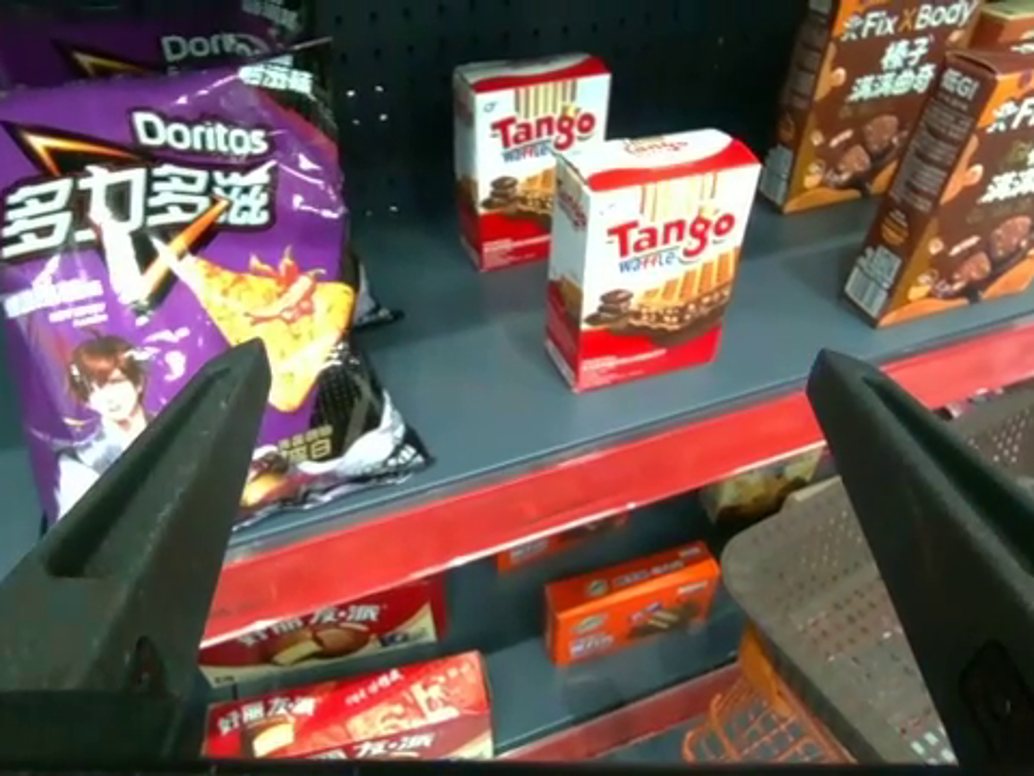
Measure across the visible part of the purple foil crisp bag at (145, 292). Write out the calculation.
Actual size ~ 16.0 cm
Opposite edges: (5, 334), (344, 234)
Size in the image = sqrt((344 - 5)**2 + (334 - 234)**2) = 353 px
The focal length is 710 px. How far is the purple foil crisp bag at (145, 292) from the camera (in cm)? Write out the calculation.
Depth = focal length * actual size / size in the image = 710 * 16.0 / 353 = 32.2 cm
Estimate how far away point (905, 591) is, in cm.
9.7
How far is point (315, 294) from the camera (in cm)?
34.4
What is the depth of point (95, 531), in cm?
8.2
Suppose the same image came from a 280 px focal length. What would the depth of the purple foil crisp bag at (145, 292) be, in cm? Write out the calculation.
Depth = focal length * actual size / size in the image = 280 * 16.0 / 353 = 12.7 cm
